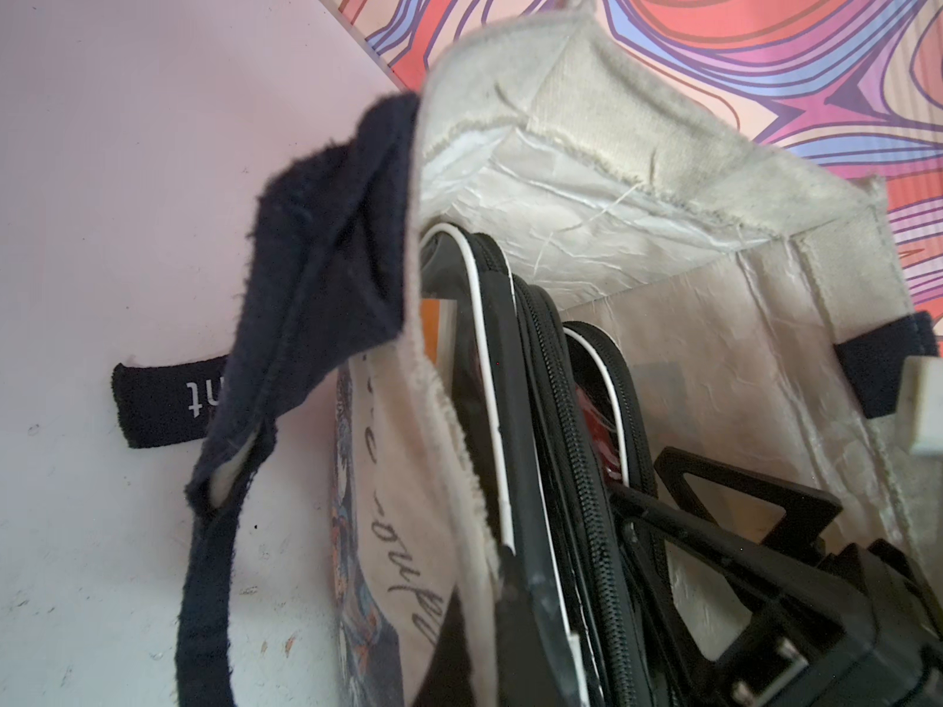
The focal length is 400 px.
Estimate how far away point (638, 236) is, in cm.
16.5
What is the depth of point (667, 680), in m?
0.140
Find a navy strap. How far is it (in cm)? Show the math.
Location: (170, 404)
Edges: (168, 366), (174, 443)
Size in pixels = √((174 − 168)² + (443 − 366)²) = 77 px
Real size ≈ 3.6 cm
Distance from the camera = focal length × real size / size in pixels = 400 × 3.6 / 77 = 18.7 cm
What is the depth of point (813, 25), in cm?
32.3
